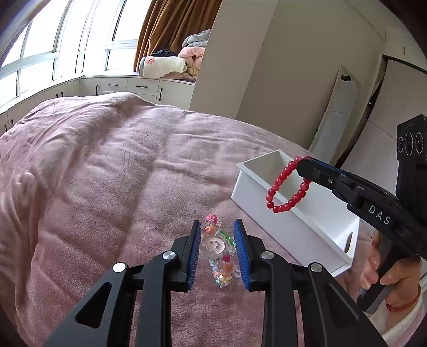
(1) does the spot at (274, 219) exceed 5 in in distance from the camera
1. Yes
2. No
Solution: 1. Yes
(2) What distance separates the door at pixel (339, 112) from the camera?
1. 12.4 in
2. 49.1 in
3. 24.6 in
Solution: 2. 49.1 in
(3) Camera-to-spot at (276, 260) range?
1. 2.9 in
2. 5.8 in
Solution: 1. 2.9 in
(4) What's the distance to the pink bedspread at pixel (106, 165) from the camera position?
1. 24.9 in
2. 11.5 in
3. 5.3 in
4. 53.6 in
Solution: 2. 11.5 in
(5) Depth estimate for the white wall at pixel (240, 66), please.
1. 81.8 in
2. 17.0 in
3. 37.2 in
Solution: 3. 37.2 in
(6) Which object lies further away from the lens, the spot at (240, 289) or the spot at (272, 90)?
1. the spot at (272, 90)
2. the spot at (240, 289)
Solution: 1. the spot at (272, 90)
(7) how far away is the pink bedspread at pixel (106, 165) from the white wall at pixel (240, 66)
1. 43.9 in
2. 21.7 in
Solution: 1. 43.9 in
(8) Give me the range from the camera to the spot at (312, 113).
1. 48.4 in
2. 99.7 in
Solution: 1. 48.4 in
